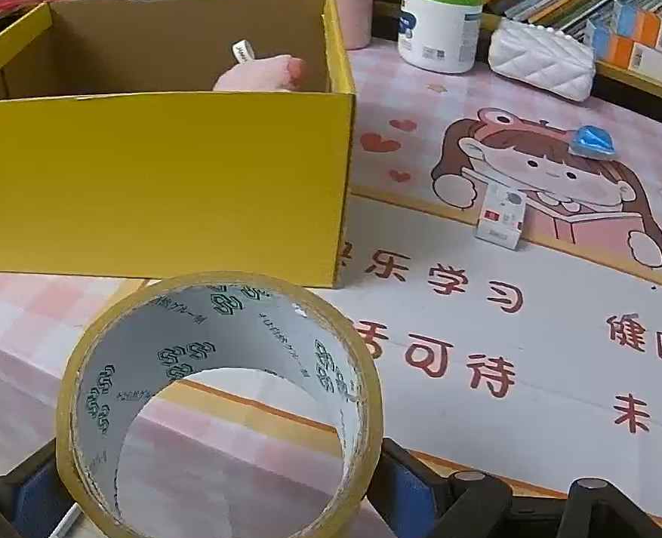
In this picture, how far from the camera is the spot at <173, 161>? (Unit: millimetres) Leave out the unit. 263
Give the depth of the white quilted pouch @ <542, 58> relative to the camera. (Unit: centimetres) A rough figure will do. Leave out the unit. 57
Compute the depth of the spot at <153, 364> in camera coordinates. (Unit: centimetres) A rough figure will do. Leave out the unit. 15
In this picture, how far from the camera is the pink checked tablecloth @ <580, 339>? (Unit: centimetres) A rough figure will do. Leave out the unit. 32
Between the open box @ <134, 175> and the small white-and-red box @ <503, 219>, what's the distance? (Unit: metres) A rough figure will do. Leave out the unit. 0.24
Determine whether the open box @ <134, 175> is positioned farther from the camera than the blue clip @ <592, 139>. nope
